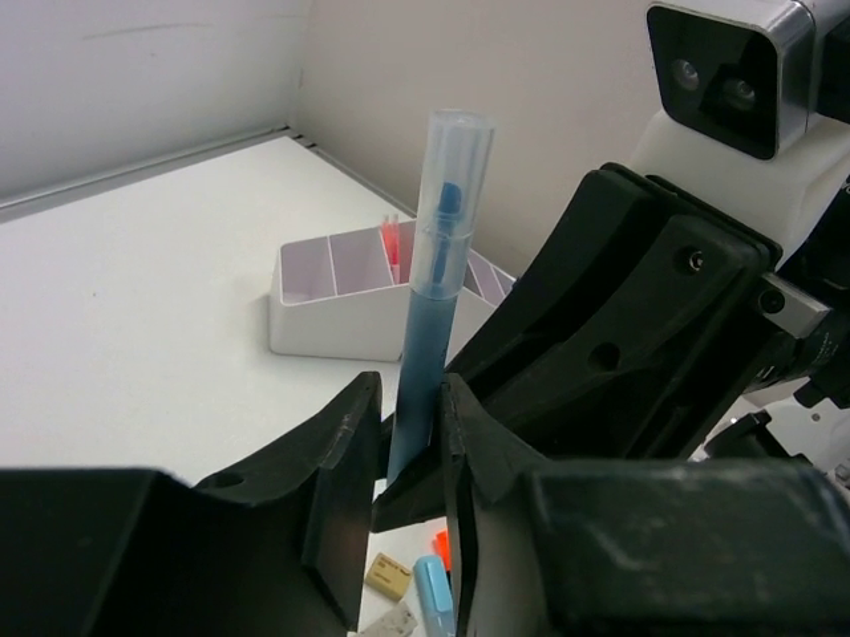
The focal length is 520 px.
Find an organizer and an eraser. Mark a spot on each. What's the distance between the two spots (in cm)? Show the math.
Organizer: pixel (338, 305), depth ≈ 48.9 cm
Eraser: pixel (388, 576), depth ≈ 40.1 cm
Offset across the image ≈ 22.0 cm
Depth offset = 48.9 − 40.1 = 8.8 cm
Straight-line distance = √(offset across the image² + depth offset²) = √(22.0² + 8.8²) = 23.7 cm
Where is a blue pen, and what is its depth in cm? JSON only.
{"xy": [458, 136], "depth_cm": 9.4}
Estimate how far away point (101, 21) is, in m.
0.56
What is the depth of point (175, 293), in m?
0.53
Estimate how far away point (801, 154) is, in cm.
12.7
